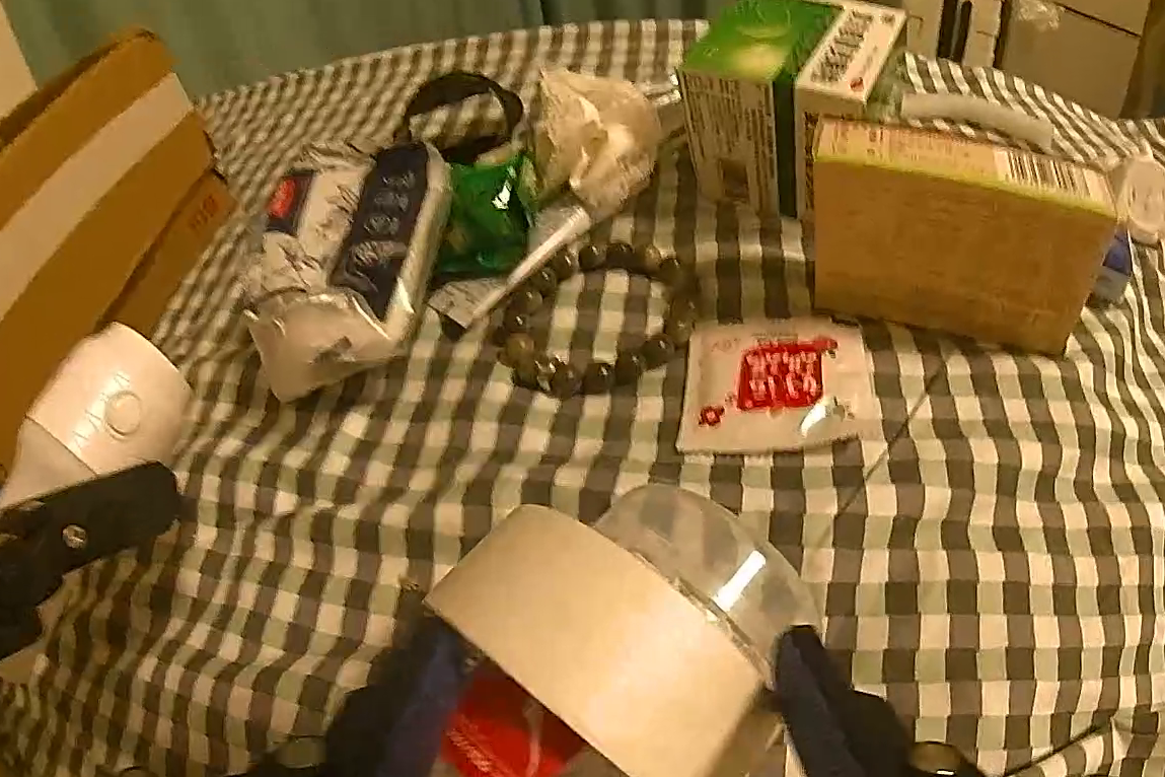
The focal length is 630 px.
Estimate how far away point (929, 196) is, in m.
0.164
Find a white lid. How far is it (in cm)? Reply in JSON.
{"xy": [577, 620], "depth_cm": 9.1}
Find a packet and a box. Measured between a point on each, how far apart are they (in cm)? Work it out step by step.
Packet: pixel (769, 386), depth ≈ 20.1 cm
Box: pixel (937, 230), depth ≈ 17.4 cm
Difference in the image plane ≈ 7.4 cm
Depth difference = 20.1 - 17.4 = 2.7 cm
Total distance = sqrt(difference in the image plane^2 + depth difference^2) = sqrt(7.4^2 + 2.7^2) = 7.9 cm
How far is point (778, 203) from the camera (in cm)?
25.1
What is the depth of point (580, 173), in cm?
24.4
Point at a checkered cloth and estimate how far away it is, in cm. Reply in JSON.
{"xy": [1129, 556], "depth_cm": 15.5}
